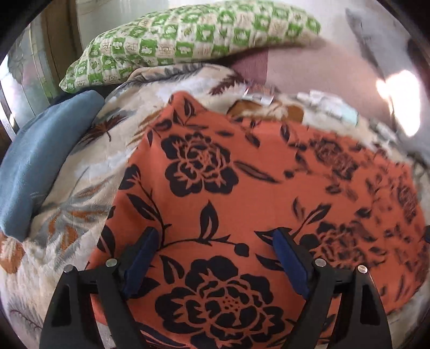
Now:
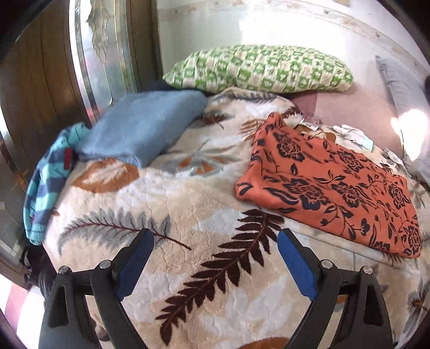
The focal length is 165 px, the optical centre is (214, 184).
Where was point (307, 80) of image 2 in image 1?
[247, 32]
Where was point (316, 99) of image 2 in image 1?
[266, 59]
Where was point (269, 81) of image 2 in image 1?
[187, 45]
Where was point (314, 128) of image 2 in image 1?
[267, 101]
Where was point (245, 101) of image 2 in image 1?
[158, 83]
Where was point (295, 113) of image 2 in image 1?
[235, 84]
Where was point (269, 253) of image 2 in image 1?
out of view
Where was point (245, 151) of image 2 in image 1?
hidden
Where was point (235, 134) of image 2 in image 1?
[121, 149]
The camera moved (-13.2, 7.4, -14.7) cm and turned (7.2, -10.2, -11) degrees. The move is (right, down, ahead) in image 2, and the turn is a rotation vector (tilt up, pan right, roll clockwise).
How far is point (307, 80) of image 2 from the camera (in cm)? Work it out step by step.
Same point in image 1: (247, 32)
Lens distortion: too large to triangulate
Depth by eye ~ 38.8 cm
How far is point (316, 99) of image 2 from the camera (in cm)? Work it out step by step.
Same point in image 1: (266, 59)
Lens distortion: too large to triangulate
Depth by eye ~ 45.4 cm
